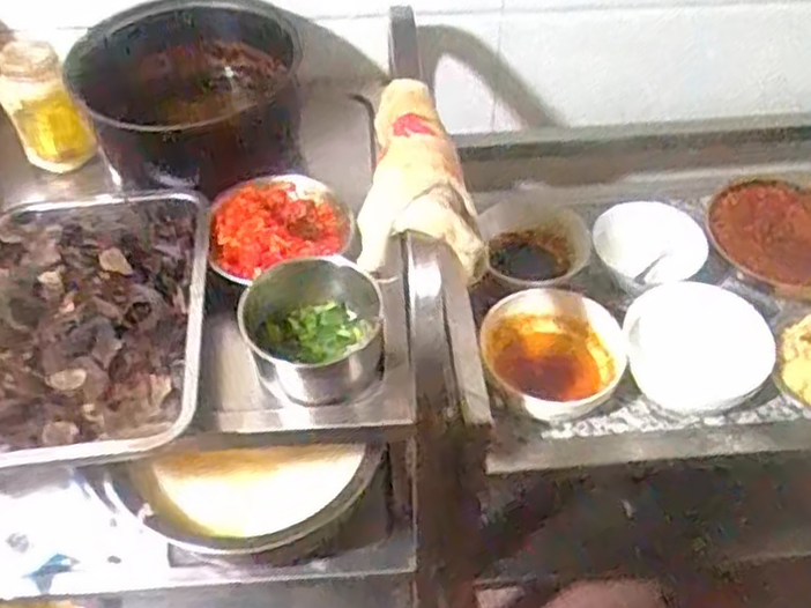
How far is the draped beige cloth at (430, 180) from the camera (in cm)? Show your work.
Endpoints: (382, 90), (382, 267)
Real size ≈ 15.4 cm
Size in the image = 267 - 90 = 177 px
Focal length ≈ 850 px
Distance = focal length * real size / size in the image = 850 * 15.4 / 177 = 74.0 cm
